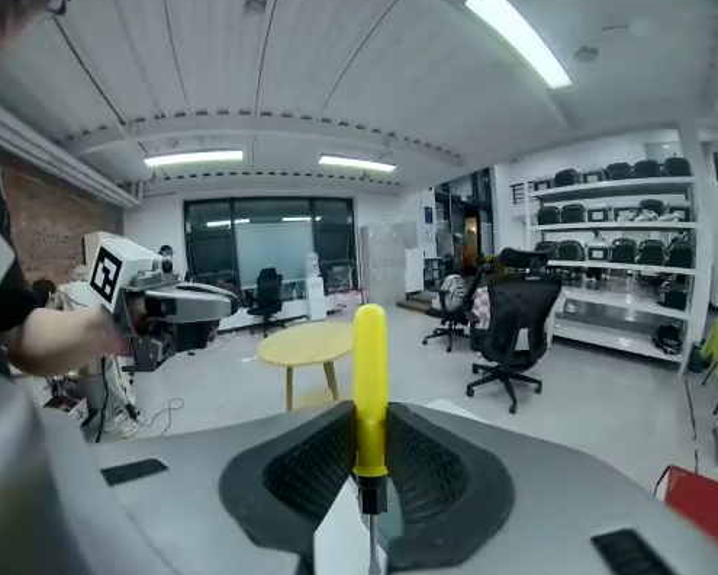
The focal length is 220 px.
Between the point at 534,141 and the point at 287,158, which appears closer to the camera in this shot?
the point at 534,141

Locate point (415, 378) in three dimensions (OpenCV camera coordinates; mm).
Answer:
(536, 868, 1954)

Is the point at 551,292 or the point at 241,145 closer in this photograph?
the point at 551,292

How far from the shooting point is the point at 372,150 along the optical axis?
3.33 meters

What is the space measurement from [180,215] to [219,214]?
75.8cm

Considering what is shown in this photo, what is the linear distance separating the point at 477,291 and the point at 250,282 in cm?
410.6

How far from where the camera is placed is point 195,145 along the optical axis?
238.5cm

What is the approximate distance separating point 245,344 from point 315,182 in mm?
3445

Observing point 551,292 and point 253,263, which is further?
point 253,263

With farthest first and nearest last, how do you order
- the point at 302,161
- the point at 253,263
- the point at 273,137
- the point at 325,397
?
1. the point at 253,263
2. the point at 302,161
3. the point at 273,137
4. the point at 325,397

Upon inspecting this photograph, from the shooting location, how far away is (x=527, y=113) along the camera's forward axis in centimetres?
189.4

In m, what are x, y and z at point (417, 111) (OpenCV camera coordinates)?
(0.677, -2.166, 2.223)

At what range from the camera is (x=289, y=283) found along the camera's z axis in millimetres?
4655

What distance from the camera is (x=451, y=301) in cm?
239.9

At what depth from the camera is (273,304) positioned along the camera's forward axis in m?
3.81

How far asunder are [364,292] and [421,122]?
326.3 cm

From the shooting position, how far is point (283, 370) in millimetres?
2287

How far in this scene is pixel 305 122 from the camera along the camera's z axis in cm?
232.3

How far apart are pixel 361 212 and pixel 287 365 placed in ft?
14.70

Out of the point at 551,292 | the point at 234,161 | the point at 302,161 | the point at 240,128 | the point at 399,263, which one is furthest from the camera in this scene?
the point at 399,263

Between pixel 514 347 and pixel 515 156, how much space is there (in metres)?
3.07

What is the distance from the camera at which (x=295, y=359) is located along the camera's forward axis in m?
0.97

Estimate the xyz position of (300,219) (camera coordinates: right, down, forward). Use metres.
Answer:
(-1.279, -1.481, 4.668)
